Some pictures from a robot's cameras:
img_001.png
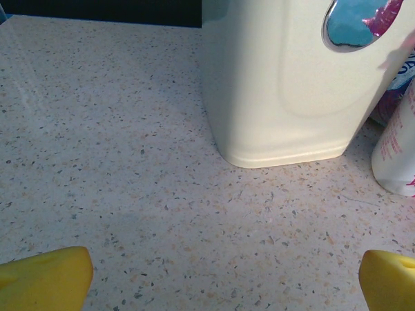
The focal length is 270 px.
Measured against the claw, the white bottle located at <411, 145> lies right.
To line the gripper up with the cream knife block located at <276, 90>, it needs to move 2.9 centimeters right.
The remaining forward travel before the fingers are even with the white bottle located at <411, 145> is 9.0 centimeters.
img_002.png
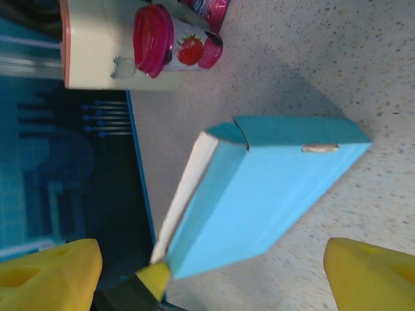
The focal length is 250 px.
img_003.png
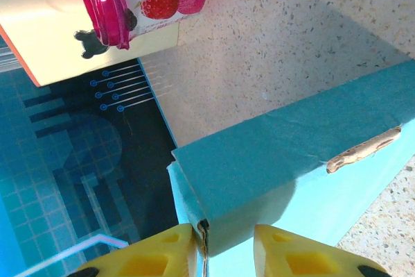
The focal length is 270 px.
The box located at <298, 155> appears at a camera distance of 9.7 centimeters.
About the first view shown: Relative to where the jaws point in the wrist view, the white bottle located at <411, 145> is 0.8 centimeters up.
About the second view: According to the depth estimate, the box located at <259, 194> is 20.1 centimeters from the camera.
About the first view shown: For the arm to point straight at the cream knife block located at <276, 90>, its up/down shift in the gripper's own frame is 4.1 centimeters up.
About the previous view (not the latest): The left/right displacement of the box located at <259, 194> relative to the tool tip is 3.9 centimeters right.
